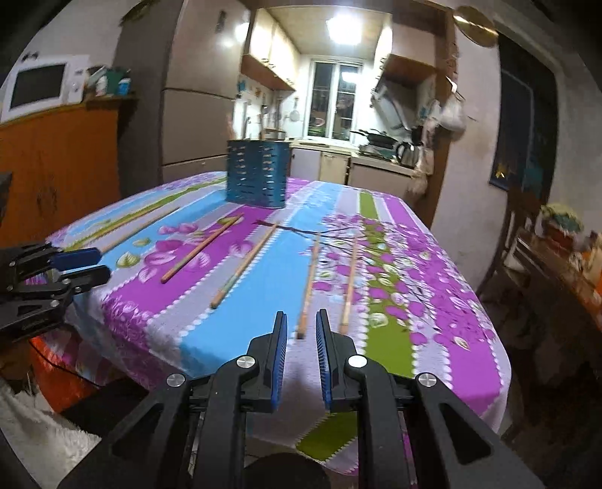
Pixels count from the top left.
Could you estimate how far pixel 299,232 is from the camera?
37.2 centimeters
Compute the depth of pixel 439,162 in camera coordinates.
117.0 centimeters
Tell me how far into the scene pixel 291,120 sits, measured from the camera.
310.8 centimeters
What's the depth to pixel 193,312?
19.0 centimeters
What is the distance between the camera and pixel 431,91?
125.6 centimeters
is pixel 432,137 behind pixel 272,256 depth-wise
Yes
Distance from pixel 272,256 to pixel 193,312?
13.2 centimeters
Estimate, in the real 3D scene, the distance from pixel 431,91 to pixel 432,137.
59.3 centimeters
